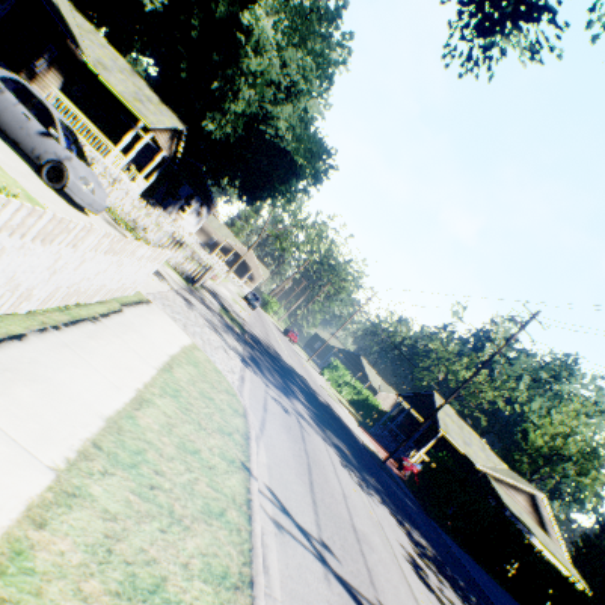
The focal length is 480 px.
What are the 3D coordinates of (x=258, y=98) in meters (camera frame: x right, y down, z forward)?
(-2.99, -13.23, 34.79)

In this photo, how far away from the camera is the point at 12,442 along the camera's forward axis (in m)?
3.19

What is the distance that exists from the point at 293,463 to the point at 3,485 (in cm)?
746

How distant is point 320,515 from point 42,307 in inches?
219

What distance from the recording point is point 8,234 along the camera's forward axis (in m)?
3.66

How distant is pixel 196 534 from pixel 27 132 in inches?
525

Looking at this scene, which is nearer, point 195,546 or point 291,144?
point 195,546

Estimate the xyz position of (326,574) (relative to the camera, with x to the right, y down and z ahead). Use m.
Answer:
(0.32, 3.66, 6.00)

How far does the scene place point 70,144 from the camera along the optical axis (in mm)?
14167

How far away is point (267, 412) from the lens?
11.9m

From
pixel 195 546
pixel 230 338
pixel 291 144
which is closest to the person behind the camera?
pixel 195 546

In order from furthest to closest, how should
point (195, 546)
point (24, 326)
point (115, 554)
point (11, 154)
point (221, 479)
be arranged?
point (11, 154)
point (221, 479)
point (24, 326)
point (195, 546)
point (115, 554)

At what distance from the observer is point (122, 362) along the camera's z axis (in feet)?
20.7

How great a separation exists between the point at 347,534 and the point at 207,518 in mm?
4893

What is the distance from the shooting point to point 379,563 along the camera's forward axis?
851 cm

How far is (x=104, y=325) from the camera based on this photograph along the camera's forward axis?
706cm

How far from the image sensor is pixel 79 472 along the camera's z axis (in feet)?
11.4

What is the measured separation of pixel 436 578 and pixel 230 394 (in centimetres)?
746

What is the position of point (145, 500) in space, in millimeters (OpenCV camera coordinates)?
(-1335, 1690, 3863)

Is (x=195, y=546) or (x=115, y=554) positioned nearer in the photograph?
(x=115, y=554)

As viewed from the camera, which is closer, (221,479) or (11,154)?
(221,479)

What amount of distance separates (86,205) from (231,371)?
251 inches

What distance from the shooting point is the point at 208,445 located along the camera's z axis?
6.22m
